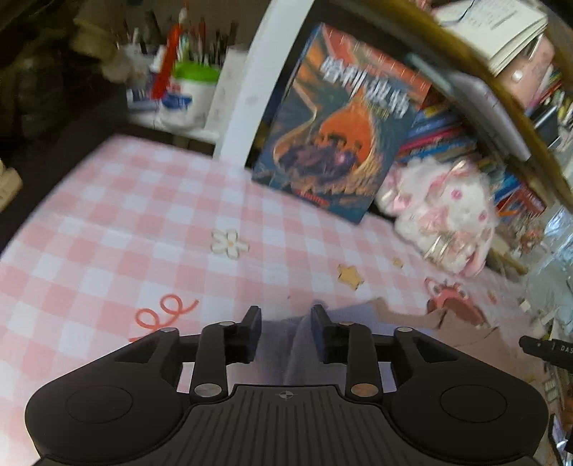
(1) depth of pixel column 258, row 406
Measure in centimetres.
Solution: 5.4
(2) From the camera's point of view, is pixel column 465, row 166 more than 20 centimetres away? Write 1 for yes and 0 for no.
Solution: 1
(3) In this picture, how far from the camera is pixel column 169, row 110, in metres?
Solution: 0.348
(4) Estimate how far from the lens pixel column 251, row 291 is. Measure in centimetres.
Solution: 22.9
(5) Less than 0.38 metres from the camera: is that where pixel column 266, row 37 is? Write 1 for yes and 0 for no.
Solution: 1
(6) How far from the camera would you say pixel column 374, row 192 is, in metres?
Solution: 0.345
